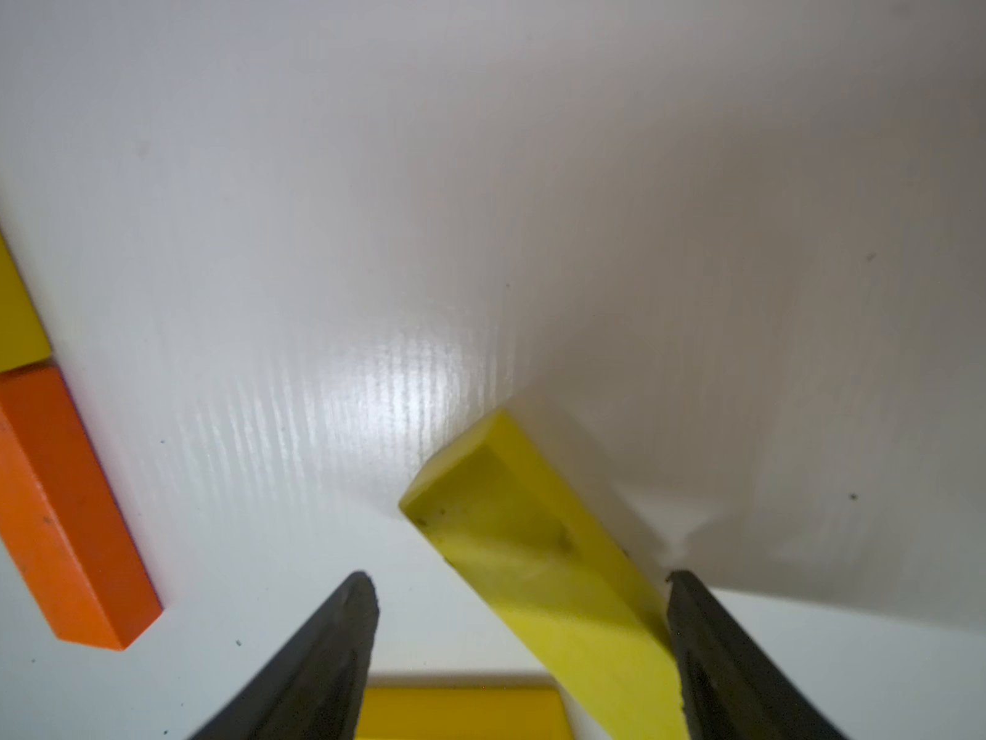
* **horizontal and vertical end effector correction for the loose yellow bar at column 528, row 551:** 0.2 cm right, 1.3 cm up
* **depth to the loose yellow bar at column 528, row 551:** 9.1 cm
